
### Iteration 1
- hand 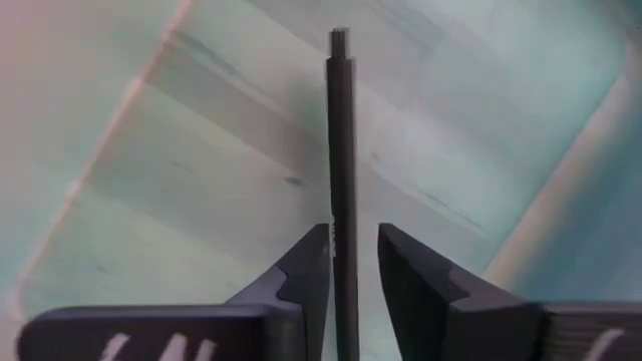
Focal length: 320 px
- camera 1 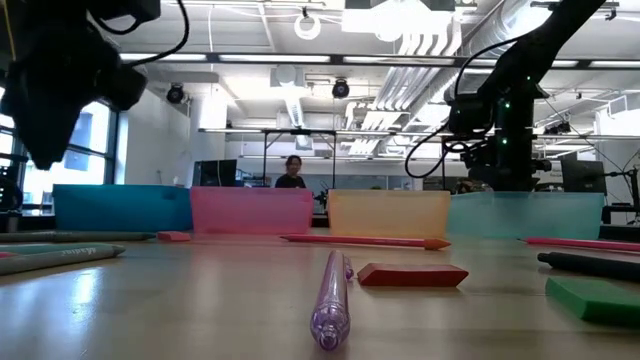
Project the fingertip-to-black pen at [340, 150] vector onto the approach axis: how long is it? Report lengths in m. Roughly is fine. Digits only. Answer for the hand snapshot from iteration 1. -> 0.03

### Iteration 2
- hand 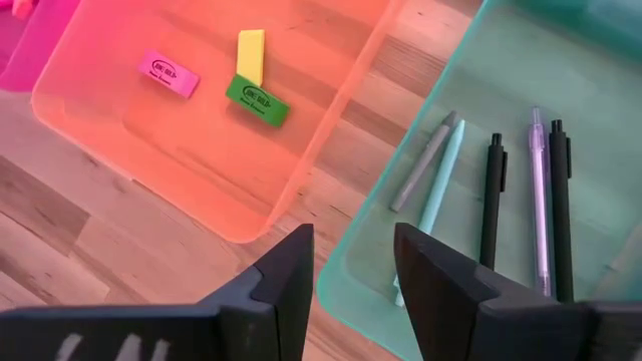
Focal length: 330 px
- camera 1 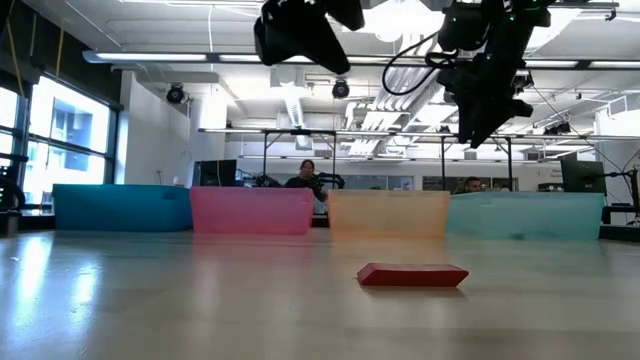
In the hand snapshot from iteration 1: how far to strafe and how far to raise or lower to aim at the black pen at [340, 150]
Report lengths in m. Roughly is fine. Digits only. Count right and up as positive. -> (-0.01, 0.02)
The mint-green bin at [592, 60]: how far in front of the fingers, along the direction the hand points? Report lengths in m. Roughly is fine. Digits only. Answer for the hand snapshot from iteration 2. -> 0.16
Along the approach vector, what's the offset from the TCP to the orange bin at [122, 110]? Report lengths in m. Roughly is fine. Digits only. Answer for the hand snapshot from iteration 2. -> 0.19
